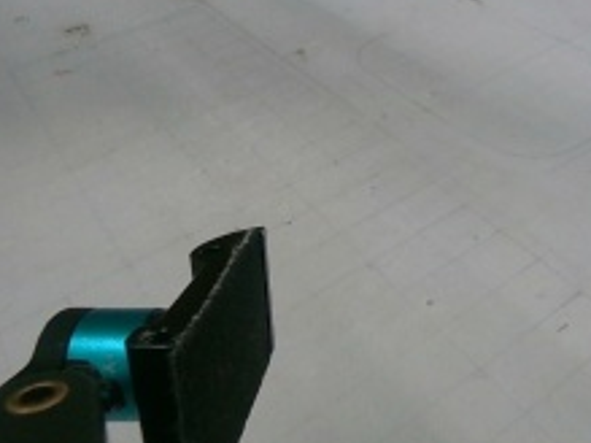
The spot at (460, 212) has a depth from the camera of 0.23m.
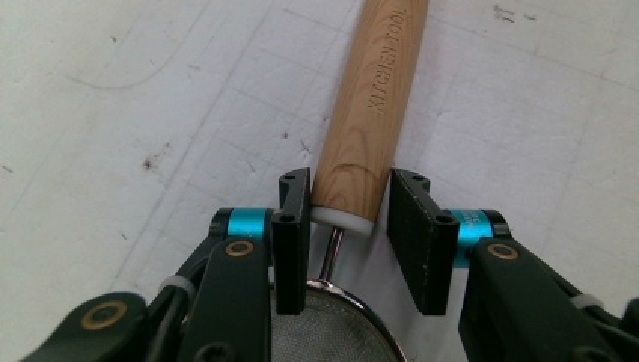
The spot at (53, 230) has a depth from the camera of 0.12m.
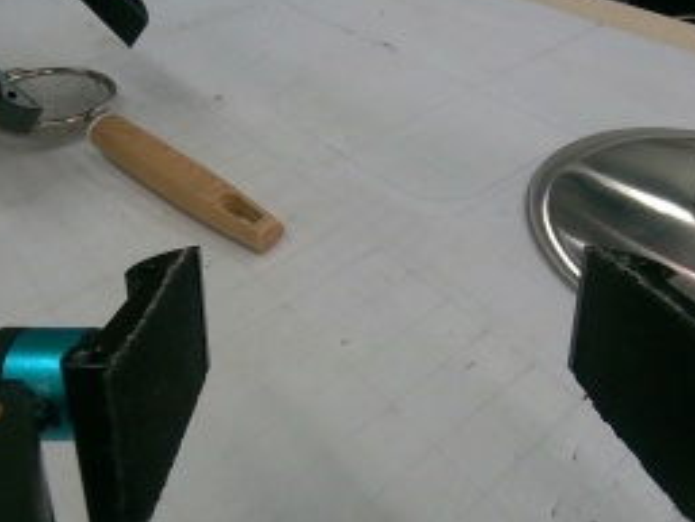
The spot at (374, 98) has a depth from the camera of 0.34m.
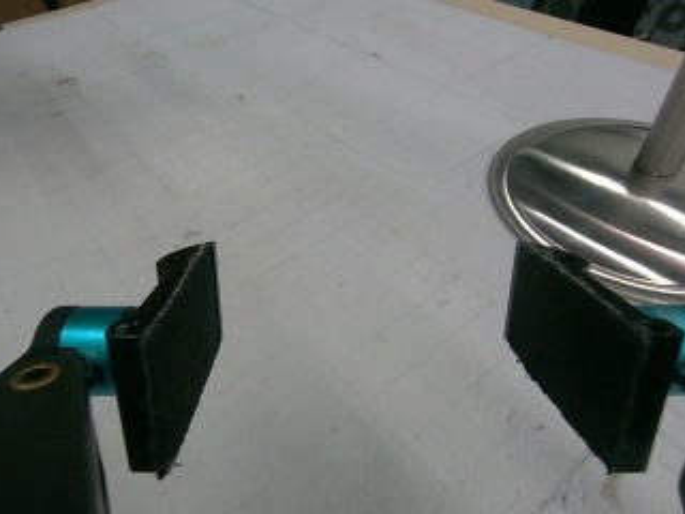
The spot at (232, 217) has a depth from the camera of 0.24m.
